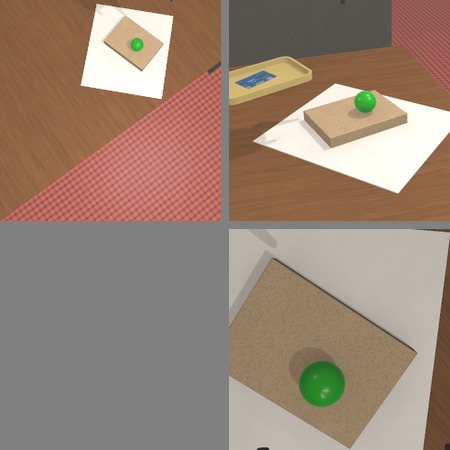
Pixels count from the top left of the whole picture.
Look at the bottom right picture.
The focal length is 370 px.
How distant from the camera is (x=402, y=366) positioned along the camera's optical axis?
0.36 m

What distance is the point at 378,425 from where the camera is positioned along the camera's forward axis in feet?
1.30

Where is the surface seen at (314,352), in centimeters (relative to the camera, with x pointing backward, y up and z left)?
(-35.8, -1.3, 2.4)

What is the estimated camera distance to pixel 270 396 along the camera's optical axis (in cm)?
36.7

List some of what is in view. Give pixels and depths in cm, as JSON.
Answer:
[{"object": "ball", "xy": [321, 384], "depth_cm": 32.0}, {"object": "box", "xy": [306, 335], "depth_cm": 35.5}]

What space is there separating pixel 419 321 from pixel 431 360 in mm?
43

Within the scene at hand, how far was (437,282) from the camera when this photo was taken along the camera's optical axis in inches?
14.43

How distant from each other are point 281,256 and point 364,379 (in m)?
0.15

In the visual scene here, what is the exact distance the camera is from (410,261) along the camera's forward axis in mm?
363

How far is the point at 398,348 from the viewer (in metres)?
0.36

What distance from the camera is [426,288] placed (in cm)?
36.8

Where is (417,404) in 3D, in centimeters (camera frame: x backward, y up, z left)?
(-39.0, -6.9, -8.3)

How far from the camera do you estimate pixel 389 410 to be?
392 mm

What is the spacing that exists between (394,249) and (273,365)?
16.5 centimetres
